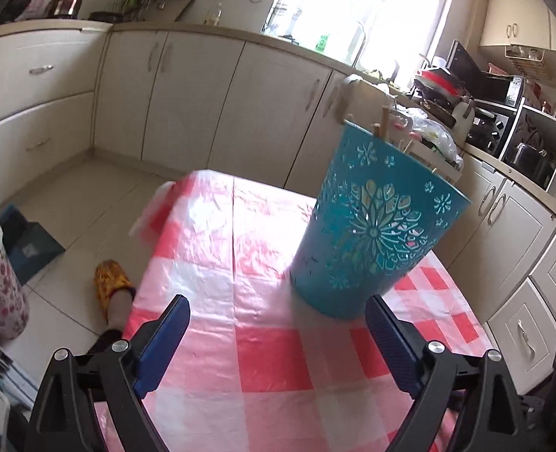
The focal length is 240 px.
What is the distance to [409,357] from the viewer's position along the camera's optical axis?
64 millimetres

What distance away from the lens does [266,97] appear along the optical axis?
0.876 m

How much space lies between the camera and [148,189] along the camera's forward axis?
0.988m

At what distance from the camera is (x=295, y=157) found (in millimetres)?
1012

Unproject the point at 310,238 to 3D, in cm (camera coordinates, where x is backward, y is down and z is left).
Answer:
(-21.2, 1.1, -3.0)

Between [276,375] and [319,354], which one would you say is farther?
[319,354]

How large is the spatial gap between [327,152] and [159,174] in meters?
0.834

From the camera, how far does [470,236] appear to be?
2.456 feet

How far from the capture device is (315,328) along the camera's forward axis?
0.196 metres

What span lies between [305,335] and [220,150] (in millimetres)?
981

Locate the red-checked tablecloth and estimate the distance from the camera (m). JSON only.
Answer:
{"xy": [263, 367], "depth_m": 0.149}

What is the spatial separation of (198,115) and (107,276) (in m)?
0.766

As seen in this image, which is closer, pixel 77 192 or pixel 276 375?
pixel 276 375

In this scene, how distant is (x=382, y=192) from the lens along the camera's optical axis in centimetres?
14.7

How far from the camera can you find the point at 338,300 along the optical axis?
0.202 m

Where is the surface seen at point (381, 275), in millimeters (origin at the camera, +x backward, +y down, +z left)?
(-175, 39, -84)

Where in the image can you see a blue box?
[29, 244]

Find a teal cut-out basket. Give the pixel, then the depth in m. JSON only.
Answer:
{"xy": [370, 229], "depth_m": 0.161}

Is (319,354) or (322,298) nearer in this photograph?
(319,354)

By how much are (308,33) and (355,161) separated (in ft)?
5.080
